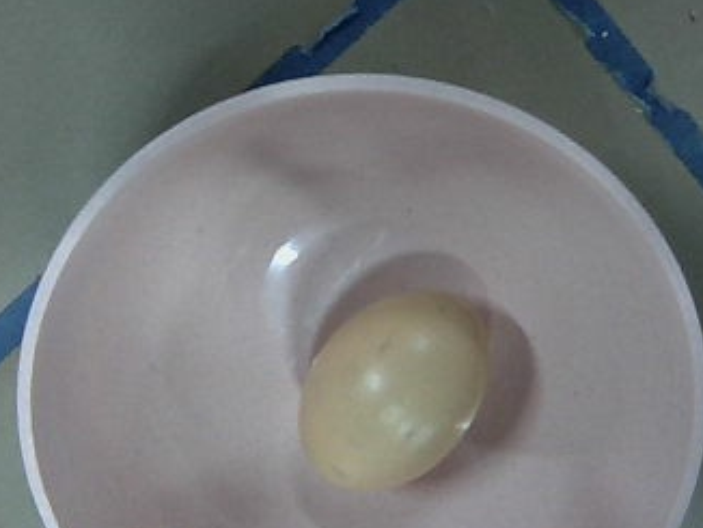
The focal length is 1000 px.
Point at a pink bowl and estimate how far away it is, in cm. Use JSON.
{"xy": [302, 199], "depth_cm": 26.3}
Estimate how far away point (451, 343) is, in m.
0.249
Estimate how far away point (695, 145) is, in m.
0.274
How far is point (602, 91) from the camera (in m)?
0.269
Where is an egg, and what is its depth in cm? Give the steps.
Position in the image: (393, 391)
Edges: (394, 296), (394, 485)
Span in pixels = 485 - 296 = 189 px
Actual span ≈ 4.8 cm
Depth = focal length · actual span / span in pixels = 1000 · 4.8 / 189 = 25.4 cm
